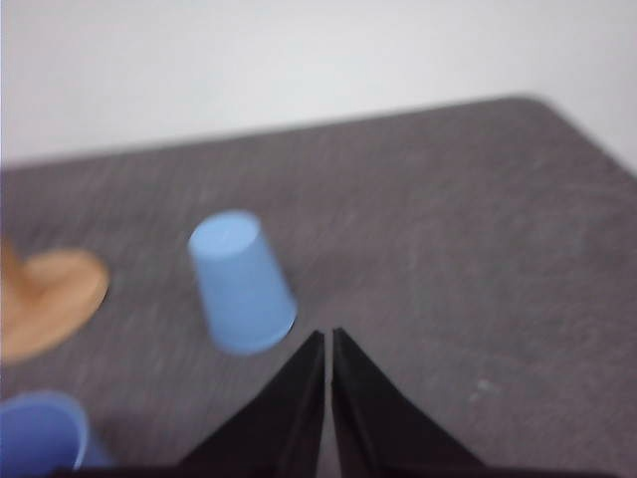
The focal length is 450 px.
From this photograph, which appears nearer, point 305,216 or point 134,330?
point 134,330

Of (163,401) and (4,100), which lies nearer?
(163,401)

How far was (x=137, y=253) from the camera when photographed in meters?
0.532

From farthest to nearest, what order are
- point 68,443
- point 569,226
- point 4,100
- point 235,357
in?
point 4,100 → point 569,226 → point 235,357 → point 68,443

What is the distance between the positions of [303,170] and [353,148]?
0.091 metres

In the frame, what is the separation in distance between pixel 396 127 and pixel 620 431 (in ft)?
1.682

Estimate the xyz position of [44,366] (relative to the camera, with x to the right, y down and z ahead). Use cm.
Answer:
(-26.1, 11.9, 41.6)

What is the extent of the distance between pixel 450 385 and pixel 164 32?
613 millimetres

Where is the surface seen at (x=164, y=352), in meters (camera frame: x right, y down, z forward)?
(-0.149, 0.105, 0.415)

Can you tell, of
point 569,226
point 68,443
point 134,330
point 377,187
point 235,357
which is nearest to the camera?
point 68,443

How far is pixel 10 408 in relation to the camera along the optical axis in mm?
260

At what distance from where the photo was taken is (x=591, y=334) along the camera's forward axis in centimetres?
38.3

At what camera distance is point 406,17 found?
26.30 inches

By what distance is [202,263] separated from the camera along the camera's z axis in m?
0.355

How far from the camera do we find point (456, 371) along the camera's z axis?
0.368m

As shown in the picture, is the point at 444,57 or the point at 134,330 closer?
the point at 134,330

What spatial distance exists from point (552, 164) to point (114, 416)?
566 mm

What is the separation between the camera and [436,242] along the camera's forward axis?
49.1cm

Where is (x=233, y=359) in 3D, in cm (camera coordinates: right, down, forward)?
(-8.3, 10.8, 39.9)

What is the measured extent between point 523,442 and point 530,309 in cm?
12.8

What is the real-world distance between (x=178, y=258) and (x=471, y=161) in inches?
15.68

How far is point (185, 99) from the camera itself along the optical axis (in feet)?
2.372

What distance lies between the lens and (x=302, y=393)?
3.48 inches
